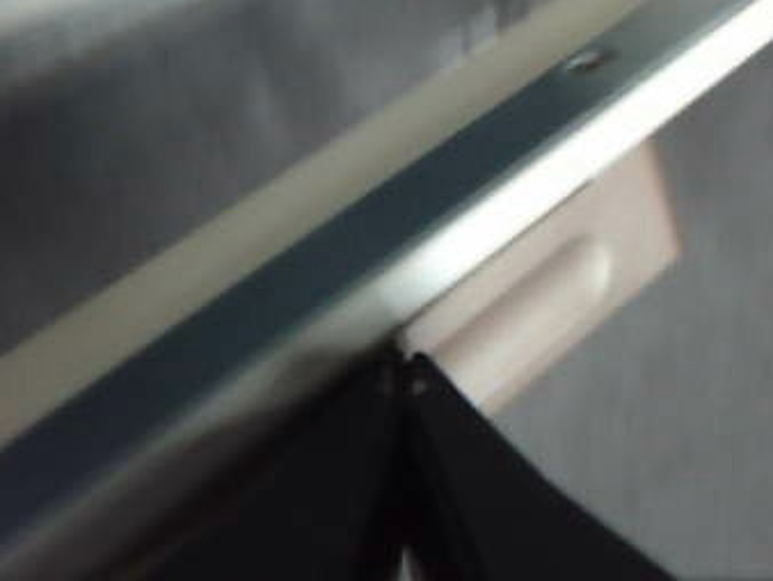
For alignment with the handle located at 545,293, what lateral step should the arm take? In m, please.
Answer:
right 0.020
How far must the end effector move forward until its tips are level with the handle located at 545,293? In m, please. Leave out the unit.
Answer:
0.032
